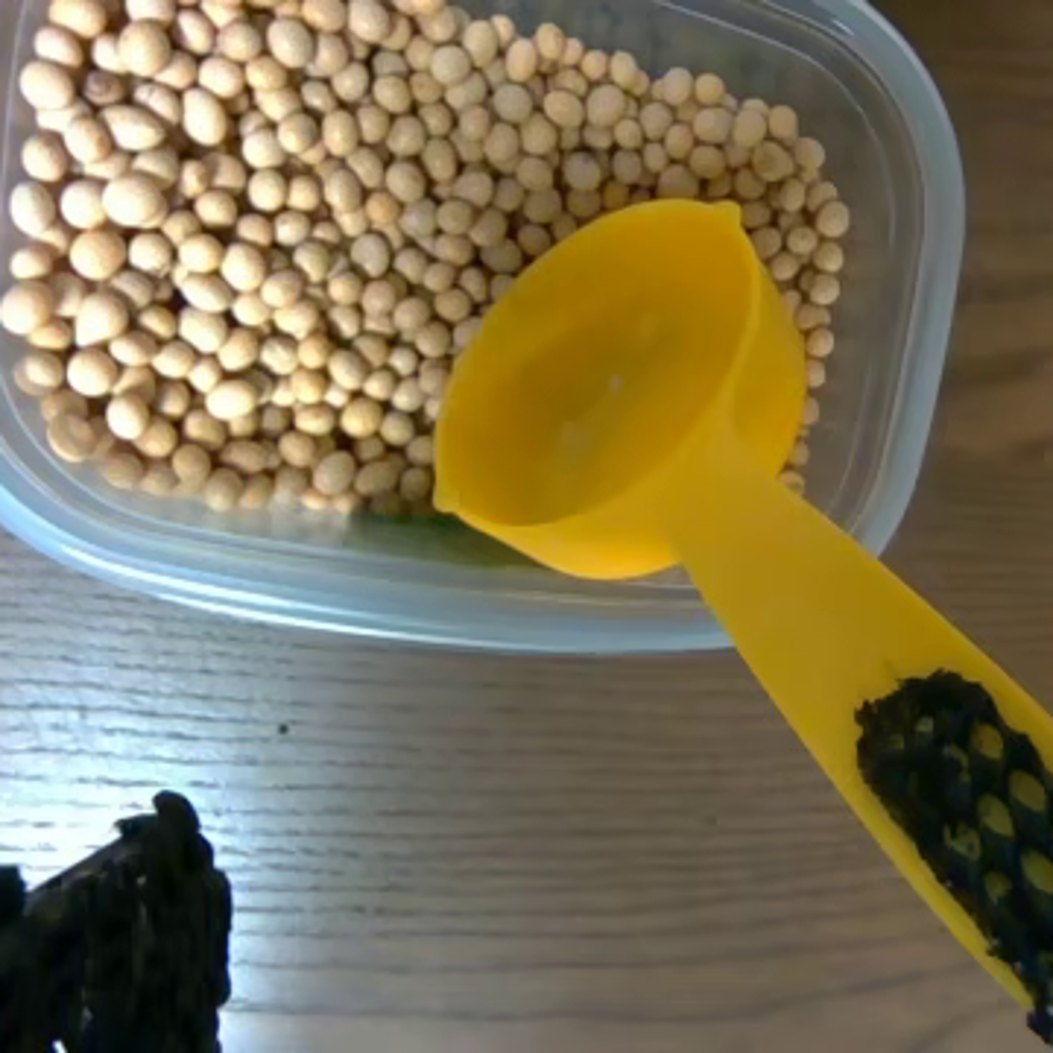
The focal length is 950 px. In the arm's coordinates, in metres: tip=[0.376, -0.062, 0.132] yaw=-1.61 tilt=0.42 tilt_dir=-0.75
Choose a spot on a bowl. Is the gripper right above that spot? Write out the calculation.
Bowl: pixel (399, 580)
Going straight down, the gripper lands at: (497, 601)
Gap right in the picture ≈ -0.023 m
Gap up in the picture ≈ 0.018 m
Picture right, in the arm's axes = (cos(yaw), sin(yaw)) = (cos(-1.61), sin(-1.61)) = (-0.039, -0.999)
Picture up, in the arm's axes = (-sin(yaw), cos(yaw)) = (0.999, -0.039)
Move = gap right × picture right + gap up × picture up = -0.023 × (-0.039, -0.999) + 0.018 × (0.999, -0.039) = (0.019, 0.022) m
Goal = tip + move = (0.376, -0.062) + (0.019, 0.022) = (0.395, -0.040) m
Length of the move = √(0.019² + 0.022²) = 0.029 m
Lined up (within 0.02 m)? 0.029 ≥ 0.02, so no
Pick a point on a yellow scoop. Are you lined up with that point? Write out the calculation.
Yellow scoop: pixel (583, 352)
Going straight down, the gripper lands at: (497, 601)
Gap right in the picture ≈ 0.007 m
Gap up in the picture ≈ 0.055 m
Picture right, in the arm's axes = (cos(yaw), sin(yaw)) = (cos(-1.61), sin(-1.61)) = (-0.039, -0.999)
Picture up, in the arm's axes = (-sin(yaw), cos(yaw)) = (0.999, -0.039)
Move = gap right × picture right + gap up × picture up = 0.007 × (-0.039, -0.999) + 0.055 × (0.999, -0.039) = (0.055, -0.009) m
Goal = tip + move = (0.376, -0.062) + (0.055, -0.009) = (0.431, -0.071) m
Length of the move = √(0.055² + (-0.009)²) = 0.056 m
Lined up (within 0.02 m)? 0.056 ≥ 0.02, so no
